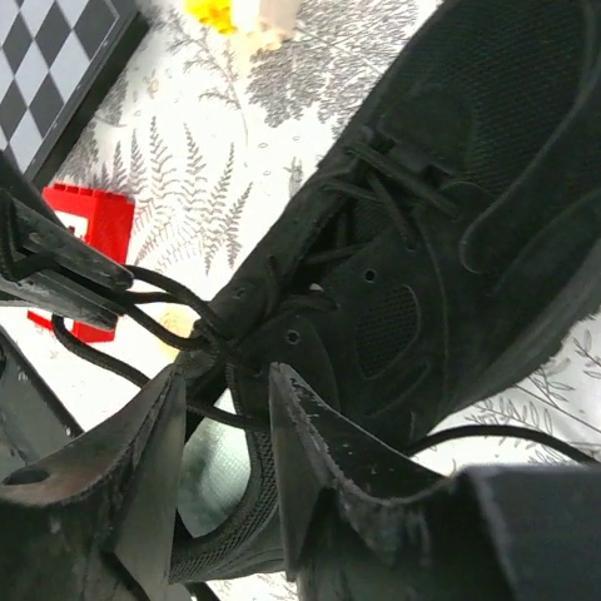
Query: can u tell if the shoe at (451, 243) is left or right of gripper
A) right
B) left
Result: A)
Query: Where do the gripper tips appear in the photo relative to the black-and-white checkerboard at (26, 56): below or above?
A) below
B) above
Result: A)
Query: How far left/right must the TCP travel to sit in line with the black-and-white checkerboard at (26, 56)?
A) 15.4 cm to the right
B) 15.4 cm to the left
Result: B)
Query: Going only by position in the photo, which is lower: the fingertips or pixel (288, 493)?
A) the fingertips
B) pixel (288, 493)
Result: B)
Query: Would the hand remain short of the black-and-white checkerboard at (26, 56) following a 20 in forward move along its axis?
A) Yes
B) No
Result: B)
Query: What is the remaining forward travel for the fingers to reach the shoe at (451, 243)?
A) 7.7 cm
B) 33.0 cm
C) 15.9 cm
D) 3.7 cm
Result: D)
